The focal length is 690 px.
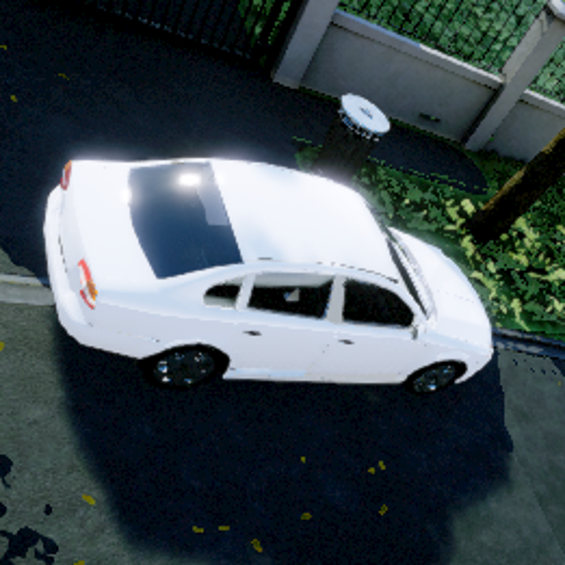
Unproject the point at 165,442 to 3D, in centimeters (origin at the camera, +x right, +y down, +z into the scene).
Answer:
(-92, 133, 571)

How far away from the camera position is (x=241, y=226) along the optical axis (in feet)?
19.0

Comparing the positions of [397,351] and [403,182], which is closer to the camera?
[397,351]

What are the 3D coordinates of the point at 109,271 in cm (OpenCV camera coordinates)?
(-120, -2, 537)

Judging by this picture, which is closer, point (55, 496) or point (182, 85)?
point (55, 496)

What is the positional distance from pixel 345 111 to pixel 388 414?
12.1ft

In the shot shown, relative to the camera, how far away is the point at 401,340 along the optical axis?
6.50m

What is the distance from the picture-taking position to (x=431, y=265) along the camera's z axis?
296 inches

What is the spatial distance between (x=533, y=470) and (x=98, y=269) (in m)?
5.04

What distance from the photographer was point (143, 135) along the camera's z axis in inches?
327

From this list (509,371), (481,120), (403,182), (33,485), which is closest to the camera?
(33,485)

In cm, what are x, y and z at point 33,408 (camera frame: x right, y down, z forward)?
(-182, 99, 549)

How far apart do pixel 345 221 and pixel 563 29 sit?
6.79 meters

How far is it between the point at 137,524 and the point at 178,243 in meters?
2.21

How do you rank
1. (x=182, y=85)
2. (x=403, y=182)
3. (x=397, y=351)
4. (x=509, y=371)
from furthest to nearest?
1. (x=403, y=182)
2. (x=182, y=85)
3. (x=509, y=371)
4. (x=397, y=351)

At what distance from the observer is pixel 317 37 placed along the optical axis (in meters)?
10.2

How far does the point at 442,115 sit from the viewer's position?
11785 mm

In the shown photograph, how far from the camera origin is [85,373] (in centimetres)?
590

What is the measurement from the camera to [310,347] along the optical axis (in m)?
6.15

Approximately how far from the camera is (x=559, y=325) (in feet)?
32.1

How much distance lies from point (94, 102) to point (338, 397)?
413cm

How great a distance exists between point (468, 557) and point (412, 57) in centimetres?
756

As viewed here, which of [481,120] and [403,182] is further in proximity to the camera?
[481,120]
